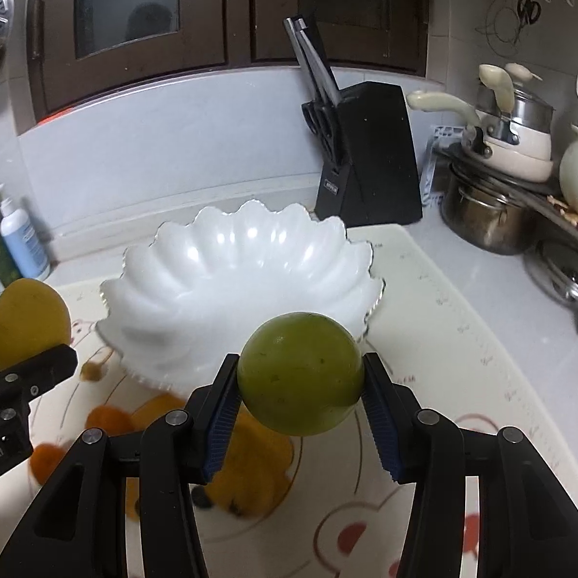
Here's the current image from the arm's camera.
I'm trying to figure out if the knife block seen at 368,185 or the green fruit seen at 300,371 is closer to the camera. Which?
The green fruit.
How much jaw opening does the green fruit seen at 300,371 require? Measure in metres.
0.043 m.
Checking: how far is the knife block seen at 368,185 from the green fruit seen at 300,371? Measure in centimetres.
37.3 cm.
